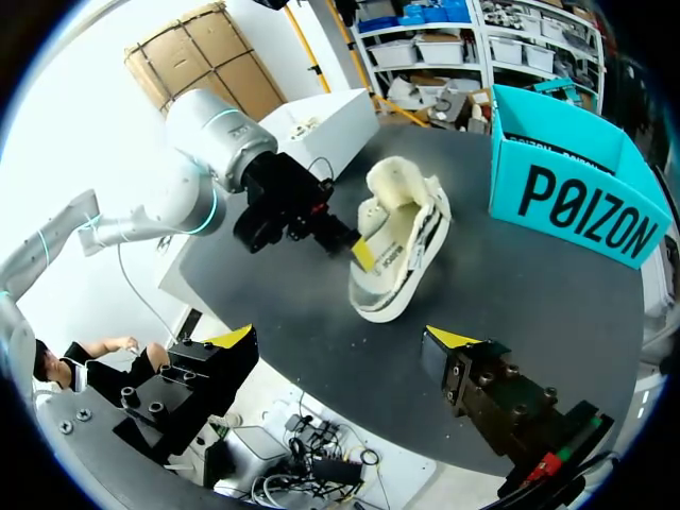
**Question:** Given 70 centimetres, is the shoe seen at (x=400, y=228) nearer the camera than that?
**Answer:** Yes

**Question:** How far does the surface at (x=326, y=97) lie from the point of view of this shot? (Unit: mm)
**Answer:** Roughly 586 millimetres

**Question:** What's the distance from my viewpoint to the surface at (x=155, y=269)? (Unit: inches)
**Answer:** Roughly 39.4 inches

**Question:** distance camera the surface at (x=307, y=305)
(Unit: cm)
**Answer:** Roughly 36.2 centimetres

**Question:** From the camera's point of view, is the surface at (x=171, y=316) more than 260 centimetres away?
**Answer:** No

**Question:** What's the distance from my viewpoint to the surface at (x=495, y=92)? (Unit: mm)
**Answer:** Roughly 317 millimetres

